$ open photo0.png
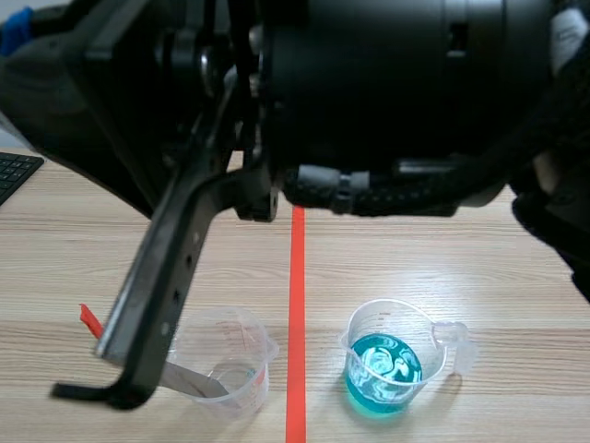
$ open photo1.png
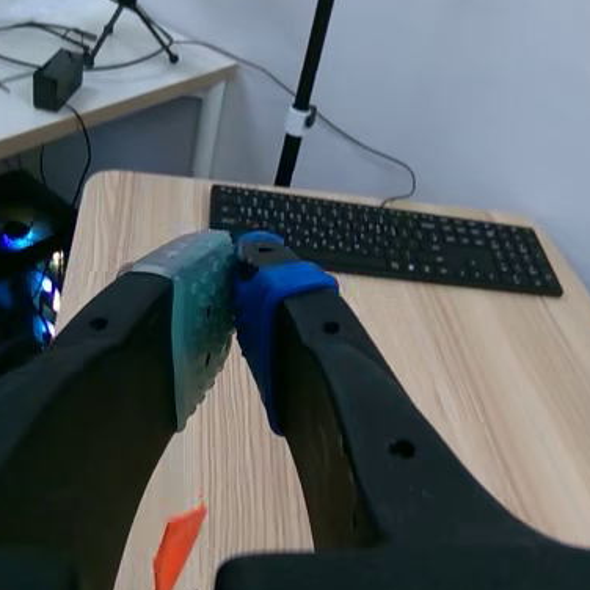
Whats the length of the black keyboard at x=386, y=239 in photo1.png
16.0 inches
